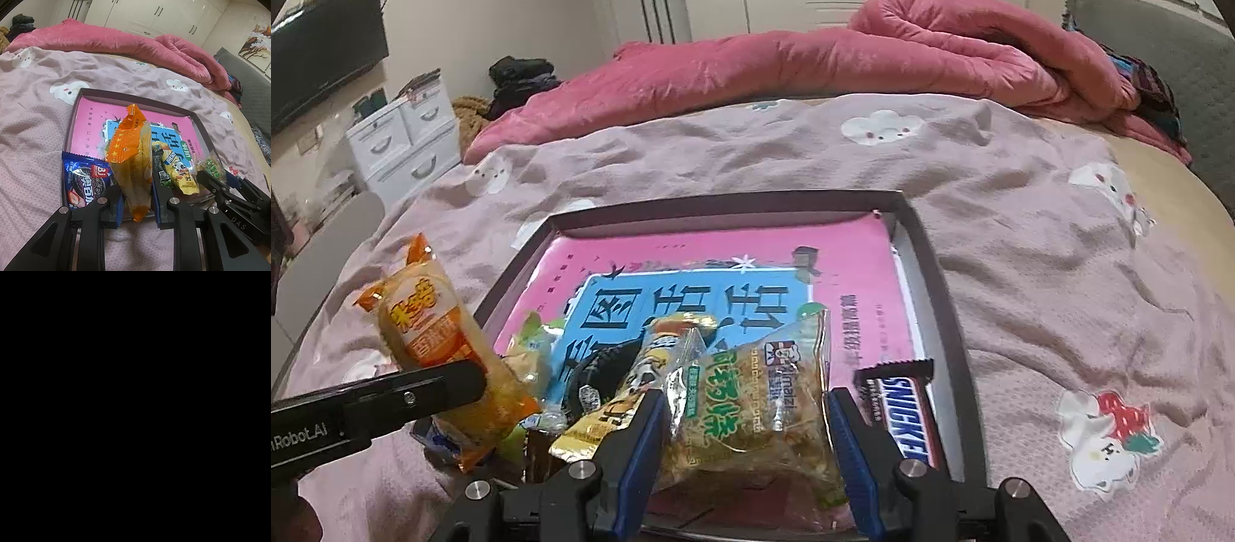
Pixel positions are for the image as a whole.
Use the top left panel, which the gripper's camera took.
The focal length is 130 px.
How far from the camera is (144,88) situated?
0.339 m

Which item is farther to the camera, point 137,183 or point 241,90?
point 241,90

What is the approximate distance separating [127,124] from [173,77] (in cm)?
46.0

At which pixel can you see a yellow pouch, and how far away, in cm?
[180, 175], 16.1 cm

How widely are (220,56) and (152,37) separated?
1296 mm

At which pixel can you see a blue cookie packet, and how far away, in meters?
(86,183), 0.122 meters

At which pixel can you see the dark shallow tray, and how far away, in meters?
[70,127], 0.175 meters

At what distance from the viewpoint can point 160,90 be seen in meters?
0.369

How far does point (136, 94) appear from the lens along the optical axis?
1.021 ft

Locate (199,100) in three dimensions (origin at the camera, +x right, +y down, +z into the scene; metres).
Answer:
(0.254, -0.145, 0.457)

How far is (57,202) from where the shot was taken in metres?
0.120

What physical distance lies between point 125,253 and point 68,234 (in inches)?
4.30

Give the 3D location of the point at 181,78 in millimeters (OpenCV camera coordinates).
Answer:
(192, -243, 477)

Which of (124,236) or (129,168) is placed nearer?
(129,168)

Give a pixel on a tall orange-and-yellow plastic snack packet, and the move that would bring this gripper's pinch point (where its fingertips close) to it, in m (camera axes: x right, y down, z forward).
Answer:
[132, 162], offset (-0.006, -0.028, -0.061)

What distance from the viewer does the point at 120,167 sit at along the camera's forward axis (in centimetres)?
6.7

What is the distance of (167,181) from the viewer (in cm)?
16.4

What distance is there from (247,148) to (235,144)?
119 millimetres

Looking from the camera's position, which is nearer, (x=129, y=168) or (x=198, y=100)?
(x=129, y=168)

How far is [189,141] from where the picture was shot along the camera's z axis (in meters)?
0.286

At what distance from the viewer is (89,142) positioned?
7.61 inches
